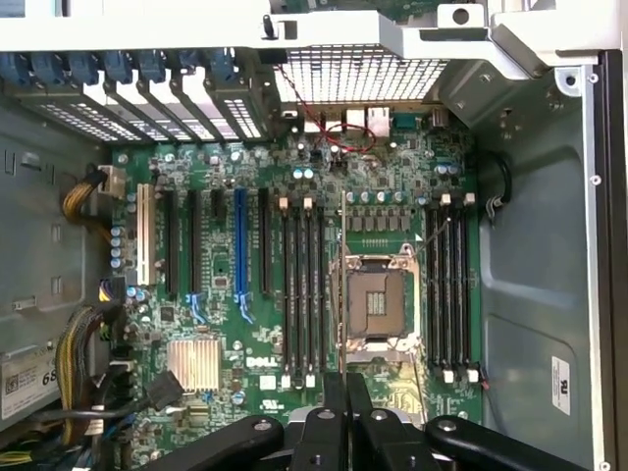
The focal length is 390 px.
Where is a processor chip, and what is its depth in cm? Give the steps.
Position in the image: (376, 291)
Endpoints: (376, 271), (376, 337)
Size in the image = 337 - 271 = 66 px
Real size ~ 5.7 cm
Depth = focal length * real size / size in the image = 390 * 5.7 / 66 = 33.7 cm
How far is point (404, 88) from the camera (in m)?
0.282
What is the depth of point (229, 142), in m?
0.342
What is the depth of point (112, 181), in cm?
31.8
